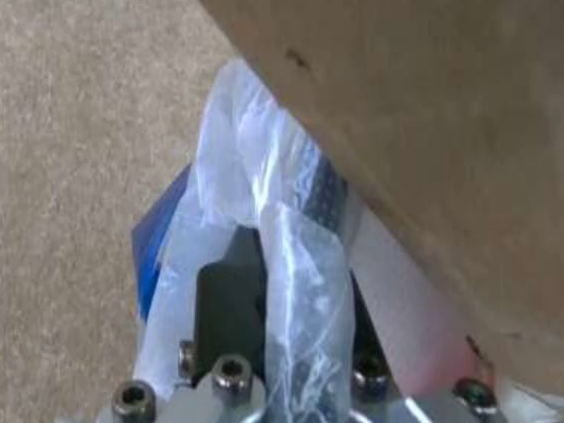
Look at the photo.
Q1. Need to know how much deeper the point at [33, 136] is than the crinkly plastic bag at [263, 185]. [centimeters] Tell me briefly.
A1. Around 32.0 centimetres deeper.

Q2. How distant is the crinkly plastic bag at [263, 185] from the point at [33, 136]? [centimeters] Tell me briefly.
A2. Estimated: 39.8 centimetres.

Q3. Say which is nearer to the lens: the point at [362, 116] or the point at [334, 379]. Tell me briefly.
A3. The point at [362, 116], I think.

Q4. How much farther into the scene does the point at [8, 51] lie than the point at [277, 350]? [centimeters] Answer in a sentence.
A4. My estimate is 37.1 centimetres.

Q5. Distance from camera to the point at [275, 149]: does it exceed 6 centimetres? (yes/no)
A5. Yes

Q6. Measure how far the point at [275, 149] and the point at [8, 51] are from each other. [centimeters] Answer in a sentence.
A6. I get 45.3 centimetres.

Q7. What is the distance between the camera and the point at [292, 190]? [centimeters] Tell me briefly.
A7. Around 11.7 centimetres.

